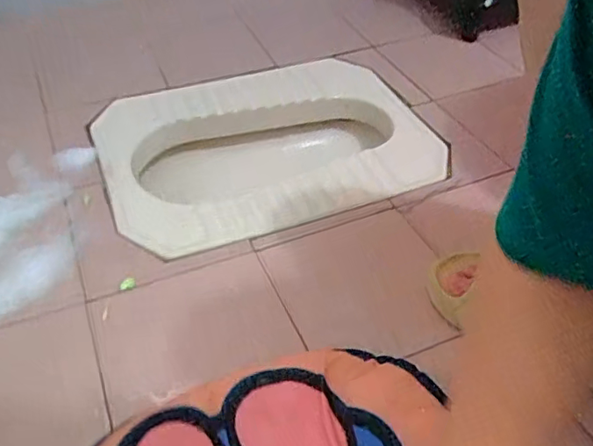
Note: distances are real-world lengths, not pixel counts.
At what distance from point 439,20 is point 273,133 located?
0.469 metres

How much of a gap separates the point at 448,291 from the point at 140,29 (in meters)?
0.519

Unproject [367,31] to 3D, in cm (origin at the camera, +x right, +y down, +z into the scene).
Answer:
(13.6, -36.9, 104.0)

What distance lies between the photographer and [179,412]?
480mm

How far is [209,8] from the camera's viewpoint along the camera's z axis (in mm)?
717

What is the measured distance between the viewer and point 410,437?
48.0cm

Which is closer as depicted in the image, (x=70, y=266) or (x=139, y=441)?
(x=139, y=441)

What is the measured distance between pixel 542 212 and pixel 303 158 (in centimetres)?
65.9

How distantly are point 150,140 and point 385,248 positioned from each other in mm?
408

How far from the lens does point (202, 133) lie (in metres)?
0.876

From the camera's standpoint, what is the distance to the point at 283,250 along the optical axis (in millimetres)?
670

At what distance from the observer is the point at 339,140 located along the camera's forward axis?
969 mm

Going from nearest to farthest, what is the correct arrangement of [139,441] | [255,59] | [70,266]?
1. [139,441]
2. [70,266]
3. [255,59]

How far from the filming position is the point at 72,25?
28.89 inches

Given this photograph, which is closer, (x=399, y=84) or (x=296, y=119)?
(x=296, y=119)

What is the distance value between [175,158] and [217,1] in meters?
0.267

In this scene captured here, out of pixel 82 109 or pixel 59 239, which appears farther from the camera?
pixel 82 109

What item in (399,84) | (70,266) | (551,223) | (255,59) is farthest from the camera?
(399,84)

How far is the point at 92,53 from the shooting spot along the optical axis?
790 millimetres

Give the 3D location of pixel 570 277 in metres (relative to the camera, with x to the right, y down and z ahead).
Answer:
(0.167, 0.033, 0.329)

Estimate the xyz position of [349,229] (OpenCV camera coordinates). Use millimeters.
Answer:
(69, 9, 698)

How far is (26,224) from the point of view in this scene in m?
0.674

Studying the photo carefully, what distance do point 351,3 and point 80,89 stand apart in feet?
1.662
